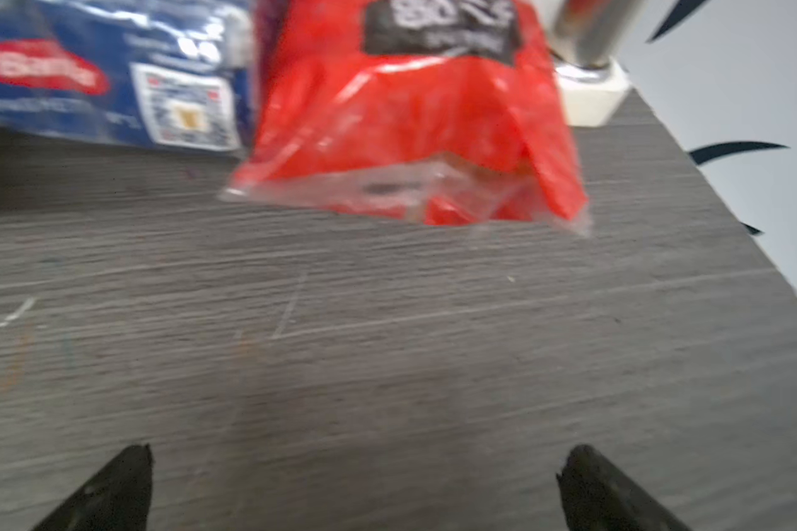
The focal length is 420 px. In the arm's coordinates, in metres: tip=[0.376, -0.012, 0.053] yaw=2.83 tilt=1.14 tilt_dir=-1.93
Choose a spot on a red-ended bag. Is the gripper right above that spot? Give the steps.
Red-ended bag: pixel (410, 123)
Spot straight below the gripper: (341, 497)
Error right in the picture ≈ 0.005 m
Error up in the picture ≈ 0.049 m
Picture right, in the arm's axes = (cos(yaw), sin(yaw)) = (cos(2.83), sin(2.83)) = (-0.952, 0.307)
Picture up, in the arm's axes = (-sin(yaw), cos(yaw)) = (-0.307, -0.952)
Move = error right × picture right + error up × picture up = 0.005 × (-0.952, 0.307) + 0.049 × (-0.307, -0.952) = (-0.020, -0.045) m
Target = tip + move = (0.376, -0.012) + (-0.020, -0.045) = (0.356, -0.057) m
Length of the move = √((-0.020)² + (-0.045)²) = 0.049 m
Lined up (within 0.02 m)? 0.049 ≥ 0.02, so no
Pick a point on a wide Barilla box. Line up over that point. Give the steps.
Wide Barilla box: pixel (95, 3)
Spot straight below the gripper: (341, 497)
Error right in the picture ≈ -0.057 m
Error up in the picture ≈ 0.064 m
Picture right, in the arm's axes = (cos(yaw), sin(yaw)) = (cos(2.83), sin(2.83)) = (-0.952, 0.307)
Picture up, in the arm's axes = (-sin(yaw), cos(yaw)) = (-0.307, -0.952)
Move = error right × picture right + error up × picture up = -0.057 × (-0.952, 0.307) + 0.064 × (-0.307, -0.952) = (0.035, -0.078) m
Target = tip + move = (0.376, -0.012) + (0.035, -0.078) = (0.411, -0.090) m
Length of the move = √(0.035² + (-0.078)²) = 0.085 m
Lined up before the move (within 0.02 m)? 0.085 ≥ 0.02, so no
